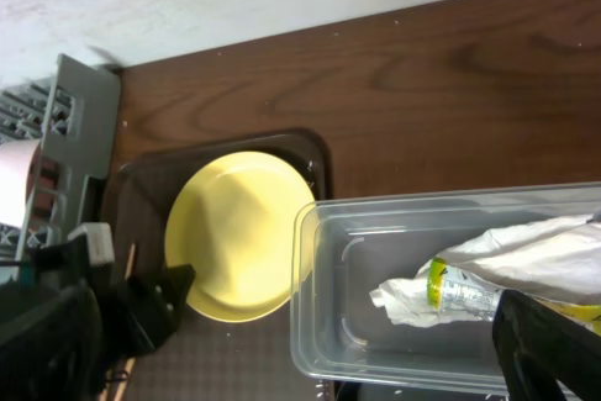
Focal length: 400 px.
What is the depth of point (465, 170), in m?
0.392
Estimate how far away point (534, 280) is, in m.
0.322
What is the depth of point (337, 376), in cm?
29.6
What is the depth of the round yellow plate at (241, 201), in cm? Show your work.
Real size ≈ 18.7 cm
Edges: (214, 319), (254, 152)
Apparent size = √((254 - 214)² + (319 - 152)²) = 172 px
Distance from the camera = focal length · real size / apparent size = 400 · 18.7 / 172 = 43.5 cm
